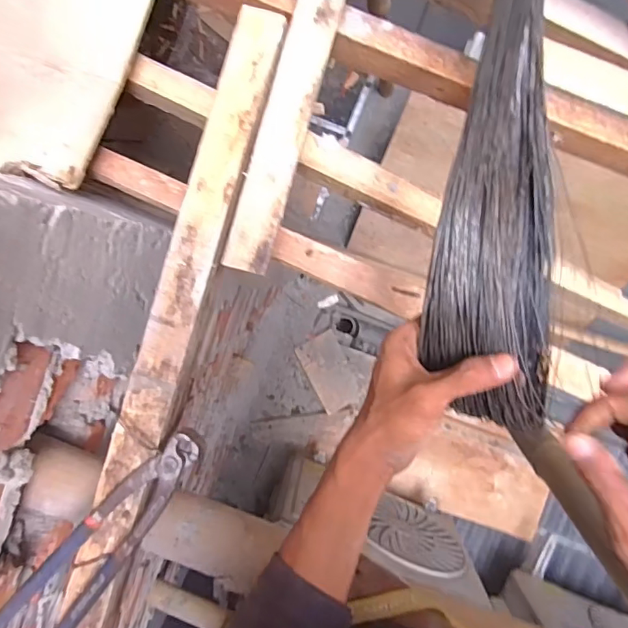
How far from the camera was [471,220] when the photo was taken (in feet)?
0.957

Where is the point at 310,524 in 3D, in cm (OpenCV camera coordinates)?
(-0.1, 12.8, 31.4)

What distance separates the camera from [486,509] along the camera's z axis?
6.396 ft

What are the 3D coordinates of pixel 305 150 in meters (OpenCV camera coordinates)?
(-0.007, -0.159, 0.461)

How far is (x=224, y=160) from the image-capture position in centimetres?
39.0

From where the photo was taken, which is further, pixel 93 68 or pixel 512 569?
pixel 512 569

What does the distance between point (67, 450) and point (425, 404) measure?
0.353 metres

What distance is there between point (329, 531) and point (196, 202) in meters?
0.261

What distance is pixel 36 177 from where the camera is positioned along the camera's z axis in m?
0.391

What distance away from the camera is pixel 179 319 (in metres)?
0.400

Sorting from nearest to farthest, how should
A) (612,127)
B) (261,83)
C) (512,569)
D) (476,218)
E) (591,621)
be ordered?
(476,218) < (261,83) < (612,127) < (591,621) < (512,569)

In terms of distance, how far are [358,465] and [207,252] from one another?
0.201 metres

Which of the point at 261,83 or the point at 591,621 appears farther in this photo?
the point at 591,621

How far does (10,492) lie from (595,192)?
206.3 cm

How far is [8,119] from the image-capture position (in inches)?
16.45

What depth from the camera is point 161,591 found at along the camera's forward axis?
49.09 inches

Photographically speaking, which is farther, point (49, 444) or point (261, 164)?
point (49, 444)

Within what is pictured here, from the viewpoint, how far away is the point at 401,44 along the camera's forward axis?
0.433 meters

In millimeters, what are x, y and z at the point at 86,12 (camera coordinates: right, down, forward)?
(-197, -262, 411)

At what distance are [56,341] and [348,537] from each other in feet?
0.818

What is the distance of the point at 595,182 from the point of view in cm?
183.0

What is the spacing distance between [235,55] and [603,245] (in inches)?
79.01

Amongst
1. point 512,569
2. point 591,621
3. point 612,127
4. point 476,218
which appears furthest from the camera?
point 512,569
